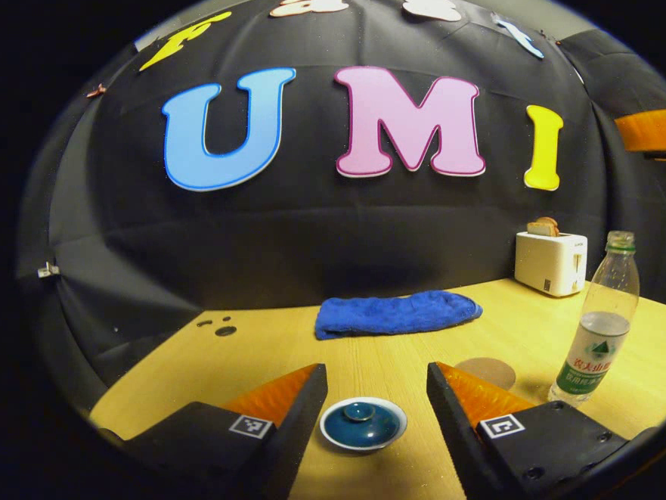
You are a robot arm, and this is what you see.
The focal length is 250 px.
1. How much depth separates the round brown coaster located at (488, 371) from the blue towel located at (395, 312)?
23.2cm
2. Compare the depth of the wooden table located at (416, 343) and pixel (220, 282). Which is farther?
pixel (220, 282)
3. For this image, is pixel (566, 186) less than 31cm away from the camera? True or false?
false
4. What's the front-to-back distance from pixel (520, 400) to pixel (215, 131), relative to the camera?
33.0cm
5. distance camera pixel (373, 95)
39.1cm
